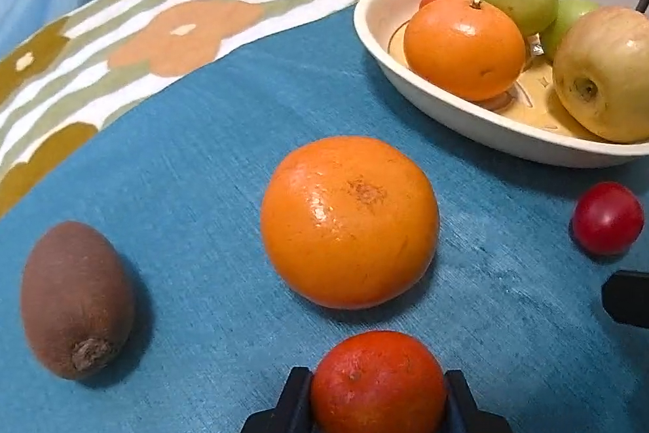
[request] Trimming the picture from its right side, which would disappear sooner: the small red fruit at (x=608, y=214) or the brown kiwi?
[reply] the small red fruit
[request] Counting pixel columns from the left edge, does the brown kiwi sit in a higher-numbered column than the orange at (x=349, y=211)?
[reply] no
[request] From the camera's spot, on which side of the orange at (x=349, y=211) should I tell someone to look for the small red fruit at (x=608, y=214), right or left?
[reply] right
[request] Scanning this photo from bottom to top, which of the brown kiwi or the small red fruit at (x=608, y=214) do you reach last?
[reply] the small red fruit
